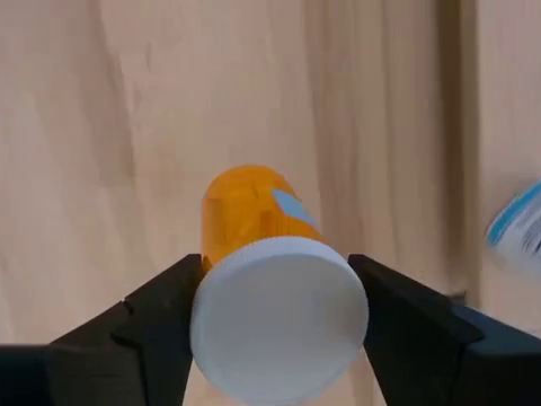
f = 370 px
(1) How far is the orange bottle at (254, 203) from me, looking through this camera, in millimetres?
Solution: 108
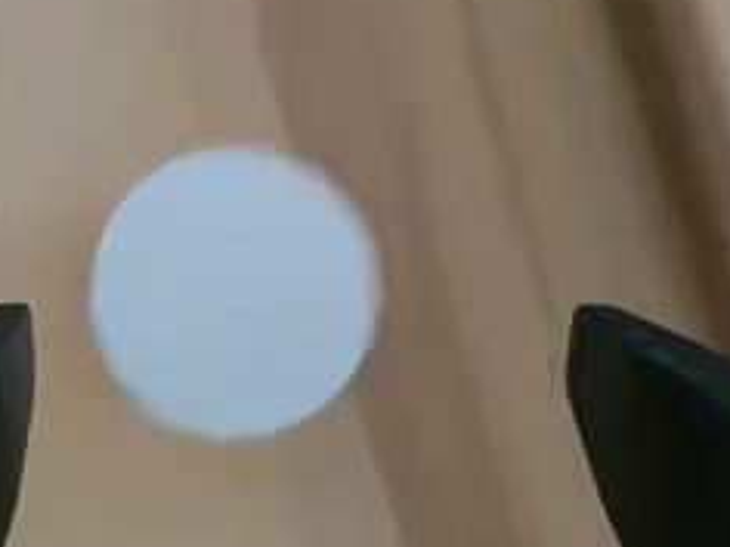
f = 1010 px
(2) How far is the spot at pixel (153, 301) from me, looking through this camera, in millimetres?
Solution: 149
